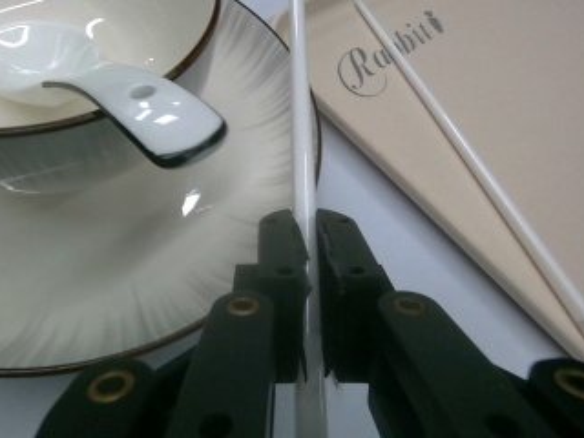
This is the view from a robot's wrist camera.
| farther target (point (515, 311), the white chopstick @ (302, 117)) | Point (515, 311) |
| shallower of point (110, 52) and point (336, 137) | Point (110, 52) |
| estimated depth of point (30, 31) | 0.14 metres |
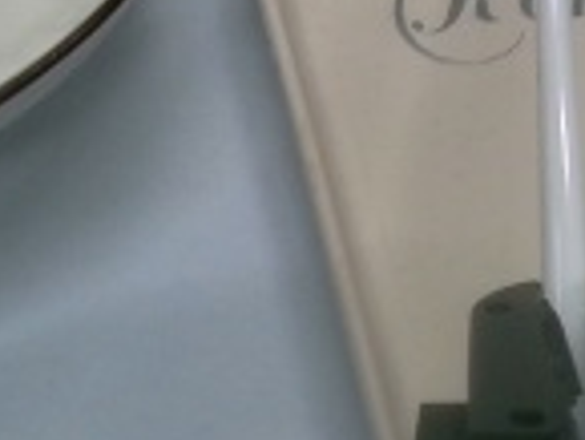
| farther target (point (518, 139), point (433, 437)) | Point (518, 139) |
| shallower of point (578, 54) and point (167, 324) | Point (167, 324) |
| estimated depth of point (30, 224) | 0.17 metres |
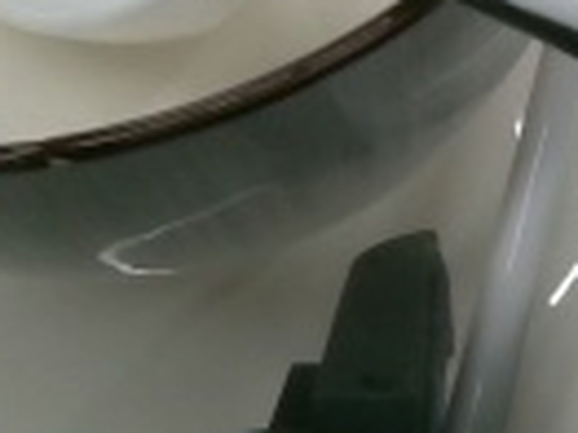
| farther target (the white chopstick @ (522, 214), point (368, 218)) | Point (368, 218) |
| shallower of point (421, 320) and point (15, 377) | Point (421, 320) |
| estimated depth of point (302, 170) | 0.09 metres |
